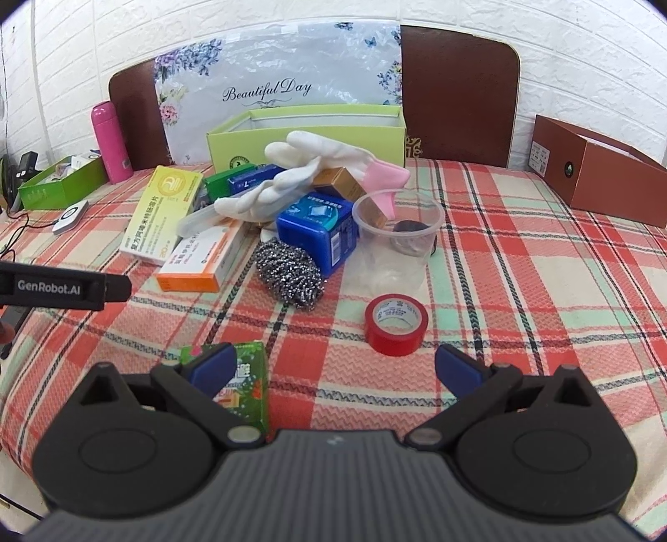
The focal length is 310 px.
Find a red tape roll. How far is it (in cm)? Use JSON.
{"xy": [390, 339], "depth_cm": 20.4}
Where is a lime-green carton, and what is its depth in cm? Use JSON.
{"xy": [376, 129], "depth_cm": 35.4}
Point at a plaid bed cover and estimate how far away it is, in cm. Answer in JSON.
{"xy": [538, 284], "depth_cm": 25.9}
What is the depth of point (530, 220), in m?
0.343
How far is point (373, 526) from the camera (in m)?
0.034
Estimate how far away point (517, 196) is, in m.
0.386
